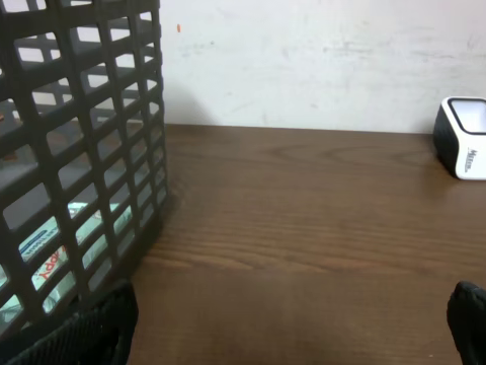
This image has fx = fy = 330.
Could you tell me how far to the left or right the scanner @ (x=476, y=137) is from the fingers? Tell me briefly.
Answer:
Close to 25.6 centimeters to the right.
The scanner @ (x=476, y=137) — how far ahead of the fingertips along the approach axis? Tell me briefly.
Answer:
36.1 centimeters from the fingertips.
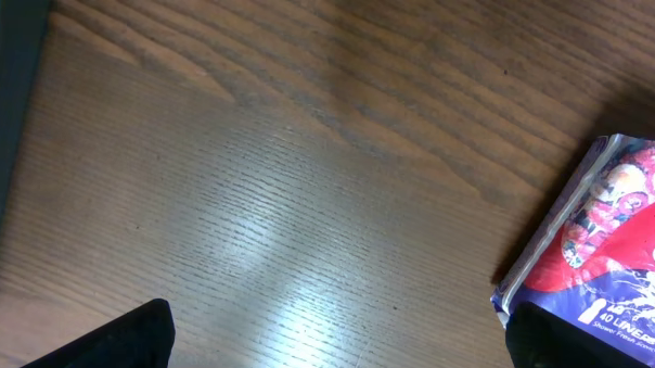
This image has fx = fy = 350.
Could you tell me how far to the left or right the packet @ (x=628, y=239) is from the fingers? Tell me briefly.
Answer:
Close to 14.3 centimeters to the right.
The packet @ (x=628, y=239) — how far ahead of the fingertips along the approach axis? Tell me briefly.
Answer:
7.3 centimeters from the fingertips.
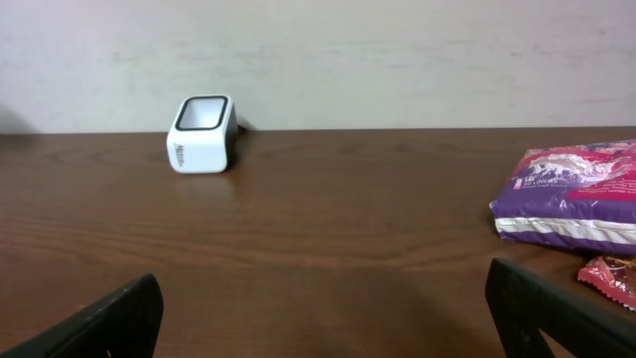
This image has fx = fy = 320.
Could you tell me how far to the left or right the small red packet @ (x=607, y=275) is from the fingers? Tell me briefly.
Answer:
Close to 25.1 centimeters to the right.
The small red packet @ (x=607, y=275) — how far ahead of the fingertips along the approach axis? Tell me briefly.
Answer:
14.6 centimeters from the fingertips.
